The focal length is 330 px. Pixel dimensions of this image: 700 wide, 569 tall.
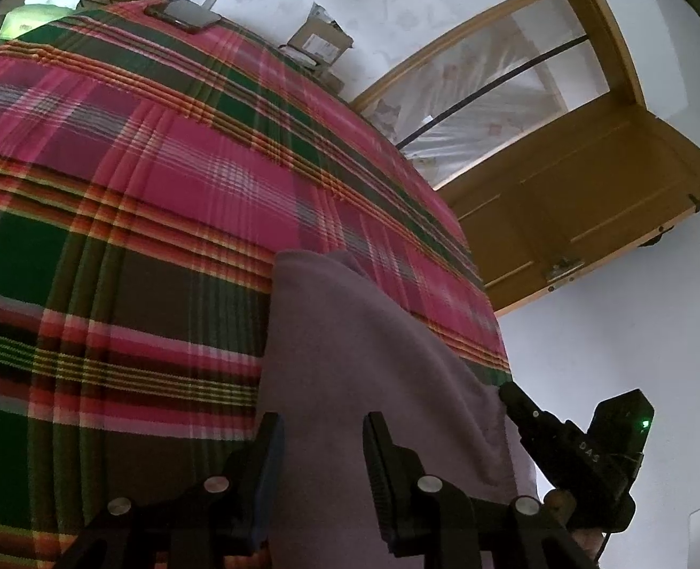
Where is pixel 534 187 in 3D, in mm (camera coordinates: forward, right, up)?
(1395, 911, 507)

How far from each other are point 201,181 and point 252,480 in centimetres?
16.1

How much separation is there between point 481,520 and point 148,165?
207 millimetres

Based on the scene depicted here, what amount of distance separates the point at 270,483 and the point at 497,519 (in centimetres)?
6.5

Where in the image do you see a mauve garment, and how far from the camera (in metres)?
[355, 361], 0.161 metres

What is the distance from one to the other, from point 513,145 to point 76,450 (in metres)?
2.169

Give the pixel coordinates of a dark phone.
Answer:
[182,14]

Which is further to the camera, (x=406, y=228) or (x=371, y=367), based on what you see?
(x=406, y=228)

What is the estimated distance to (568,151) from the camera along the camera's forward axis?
1.342 meters

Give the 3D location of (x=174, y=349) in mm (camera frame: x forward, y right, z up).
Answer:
(115, -69, -24)

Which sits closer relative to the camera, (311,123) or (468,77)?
(311,123)

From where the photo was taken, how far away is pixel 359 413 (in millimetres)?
150

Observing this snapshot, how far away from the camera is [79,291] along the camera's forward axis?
9.3cm

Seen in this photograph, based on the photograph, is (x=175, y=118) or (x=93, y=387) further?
(x=175, y=118)

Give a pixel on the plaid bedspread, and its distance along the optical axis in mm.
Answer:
(115,228), 116 mm

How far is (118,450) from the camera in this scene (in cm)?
7.8

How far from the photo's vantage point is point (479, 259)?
1.407 metres

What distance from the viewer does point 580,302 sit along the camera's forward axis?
1211 mm

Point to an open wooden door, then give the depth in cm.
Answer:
(569,201), 119.1 cm

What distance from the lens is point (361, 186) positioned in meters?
0.354

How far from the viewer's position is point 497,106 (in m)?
1.551
